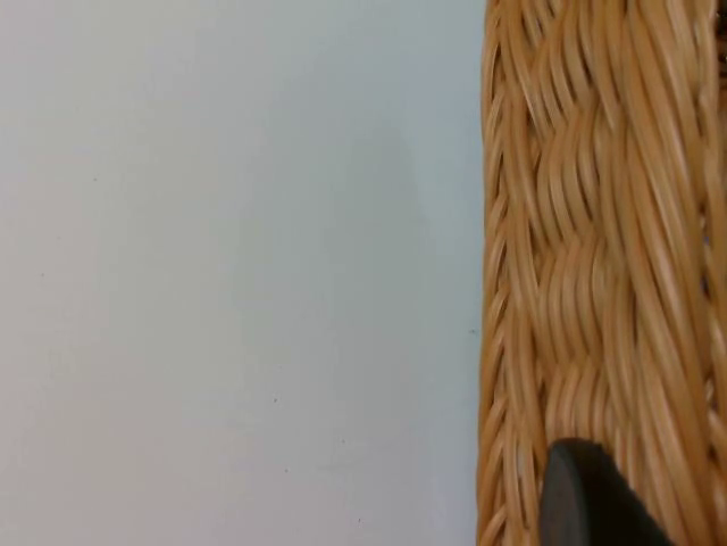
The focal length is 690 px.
For the point at x=433, y=145 and the point at x=403, y=390, whose distance to the camera is larger? Answer: the point at x=433, y=145
What is the distance between the camera and the point at x=156, y=55? I need it in centimetres. Answer: approximately 32.8 centimetres
How far does the camera sit from the point at x=576, y=476? I need it in centimetres. Answer: approximately 10.0 centimetres
Is the point at x=365, y=461 farther from the camera than the point at x=377, y=81? Answer: no
Find out if the point at x=180, y=493 is farther than 41 centimetres from the camera Answer: no
What distance is there between the point at x=365, y=461 and the point at x=403, y=390? I need it in centimetres. Answer: approximately 4.2 centimetres
